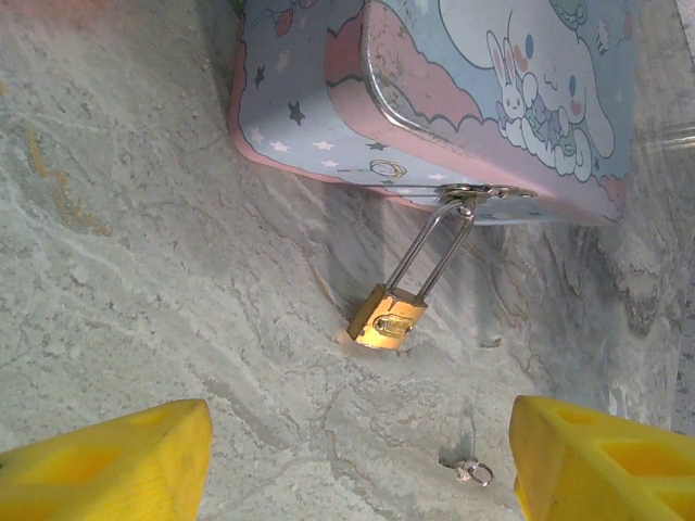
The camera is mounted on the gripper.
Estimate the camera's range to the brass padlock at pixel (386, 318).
It's roughly 17.8 cm from the lens.
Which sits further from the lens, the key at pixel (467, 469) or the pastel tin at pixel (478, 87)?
The key.
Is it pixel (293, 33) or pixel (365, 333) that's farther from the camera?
It's pixel (365, 333).
